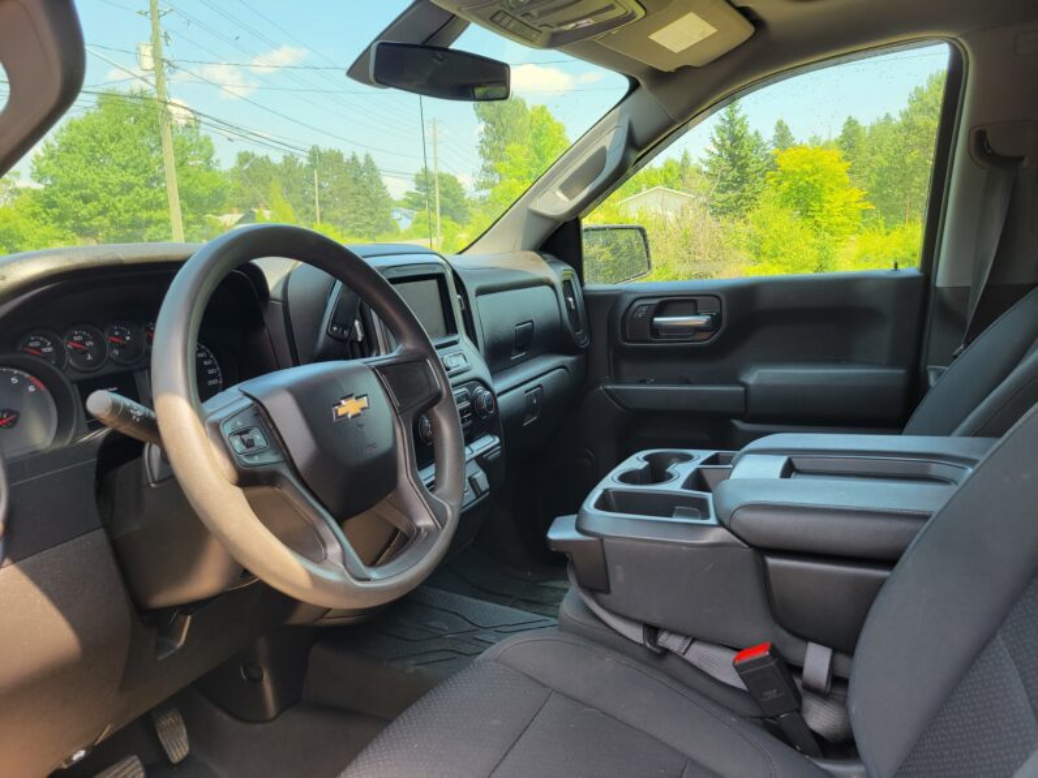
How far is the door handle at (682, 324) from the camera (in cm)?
182.2
